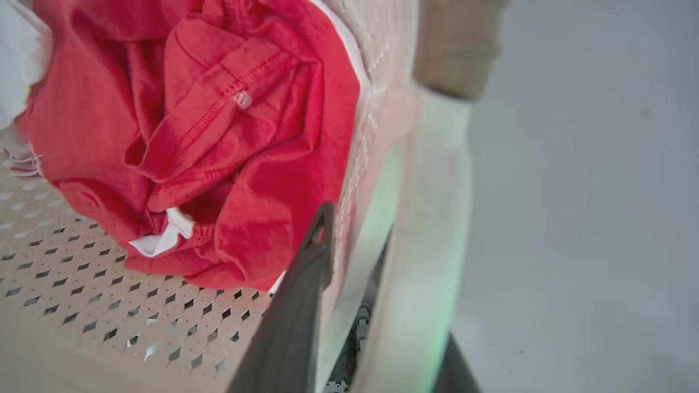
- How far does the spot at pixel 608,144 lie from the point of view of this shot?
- 37.9 cm
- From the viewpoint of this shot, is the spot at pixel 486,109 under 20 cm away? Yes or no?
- no
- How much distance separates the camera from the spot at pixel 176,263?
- 18.5 cm
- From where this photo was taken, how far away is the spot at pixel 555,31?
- 33.6 cm
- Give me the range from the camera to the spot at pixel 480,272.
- 45.9 cm
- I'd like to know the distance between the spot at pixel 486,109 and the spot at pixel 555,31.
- 12.5 cm
